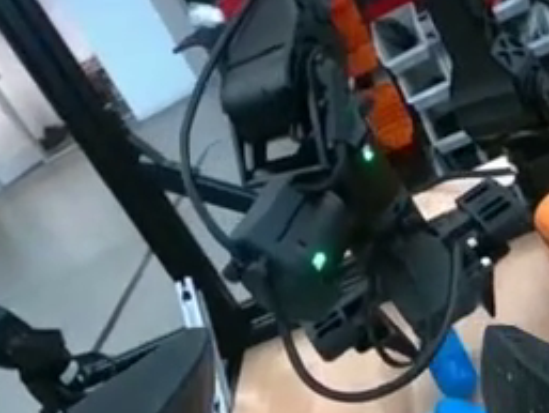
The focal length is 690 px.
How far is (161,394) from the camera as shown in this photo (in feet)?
0.256

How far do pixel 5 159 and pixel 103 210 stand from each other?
3.313 ft

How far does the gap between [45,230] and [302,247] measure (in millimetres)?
5094

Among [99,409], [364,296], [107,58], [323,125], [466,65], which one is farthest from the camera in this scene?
[107,58]

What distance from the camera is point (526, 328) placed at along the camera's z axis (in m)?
0.546

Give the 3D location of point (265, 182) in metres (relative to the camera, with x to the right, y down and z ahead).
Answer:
(-0.005, -0.014, 0.430)

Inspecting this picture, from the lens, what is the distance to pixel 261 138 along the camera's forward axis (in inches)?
16.84

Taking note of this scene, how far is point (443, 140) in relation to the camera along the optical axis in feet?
7.484

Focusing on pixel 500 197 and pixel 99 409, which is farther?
pixel 500 197

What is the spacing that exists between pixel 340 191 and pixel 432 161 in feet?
6.436

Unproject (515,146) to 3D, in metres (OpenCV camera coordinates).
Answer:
(0.225, -0.055, 0.642)

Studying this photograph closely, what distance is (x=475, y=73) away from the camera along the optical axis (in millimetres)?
596

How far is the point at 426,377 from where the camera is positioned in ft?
1.833

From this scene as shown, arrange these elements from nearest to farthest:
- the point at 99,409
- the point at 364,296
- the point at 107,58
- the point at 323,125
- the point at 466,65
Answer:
the point at 99,409 → the point at 323,125 → the point at 364,296 → the point at 466,65 → the point at 107,58

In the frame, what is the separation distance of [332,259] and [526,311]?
25.0 cm

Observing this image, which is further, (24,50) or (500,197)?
(24,50)

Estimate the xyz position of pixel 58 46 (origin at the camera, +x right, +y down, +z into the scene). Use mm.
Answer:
(-197, -146, 635)

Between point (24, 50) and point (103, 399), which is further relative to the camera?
point (24, 50)

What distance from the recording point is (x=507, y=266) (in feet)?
2.068

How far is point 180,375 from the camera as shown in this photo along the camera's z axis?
84mm

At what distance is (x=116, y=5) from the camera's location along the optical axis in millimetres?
5206

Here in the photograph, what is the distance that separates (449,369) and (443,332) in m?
0.114

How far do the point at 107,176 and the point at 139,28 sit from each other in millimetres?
4829
